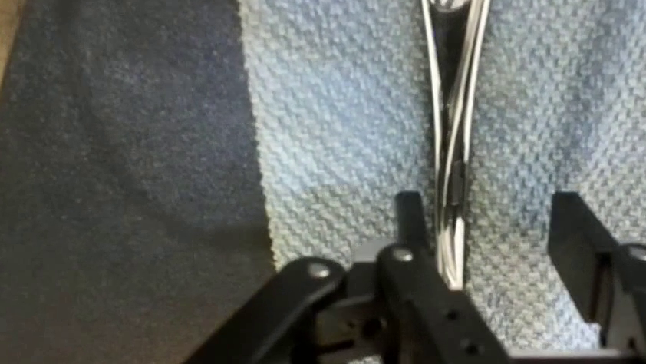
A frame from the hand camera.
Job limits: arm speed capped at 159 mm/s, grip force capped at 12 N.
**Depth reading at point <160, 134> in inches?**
Close to 7.5 inches.

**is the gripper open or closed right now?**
The gripper is open, with a gap between its fingers.

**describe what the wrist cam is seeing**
A black gripper is over a light blue-grey textured cloth with a slim shiny silver object on it, next to a dark surface on the left.

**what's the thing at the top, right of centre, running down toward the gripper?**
It's a slim, shiny silver object with dark streaks, probably metal.

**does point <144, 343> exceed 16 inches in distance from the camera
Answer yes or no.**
No.

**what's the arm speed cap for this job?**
The arm speed cap is 159 mm/s.

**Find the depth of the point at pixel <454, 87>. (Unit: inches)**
About 6.7 inches from the camera.

